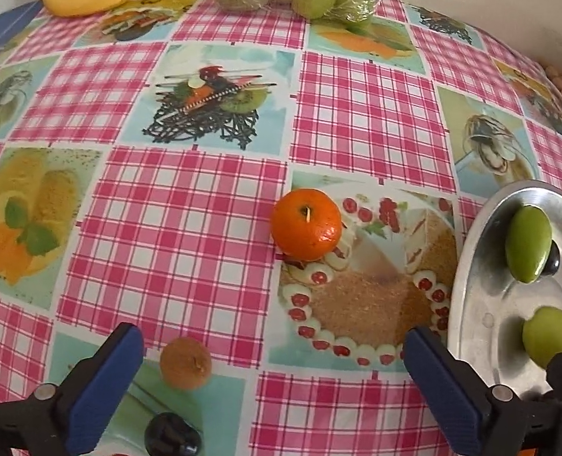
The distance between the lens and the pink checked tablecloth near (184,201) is 18 cm.
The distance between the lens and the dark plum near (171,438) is 11 cm.
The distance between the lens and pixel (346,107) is 22 cm.
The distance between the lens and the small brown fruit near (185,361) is 13 cm.
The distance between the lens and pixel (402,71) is 24 cm.
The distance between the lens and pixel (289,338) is 15 cm.
